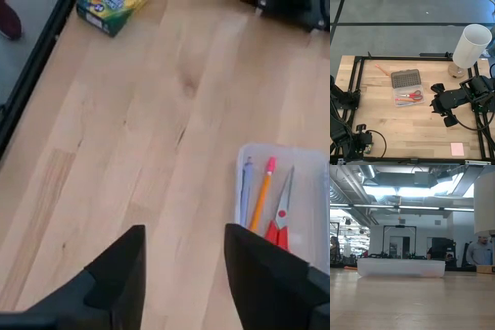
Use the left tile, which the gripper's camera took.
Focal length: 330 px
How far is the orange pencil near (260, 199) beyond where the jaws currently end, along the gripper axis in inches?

Around 13.9 in.

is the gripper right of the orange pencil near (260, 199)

No.

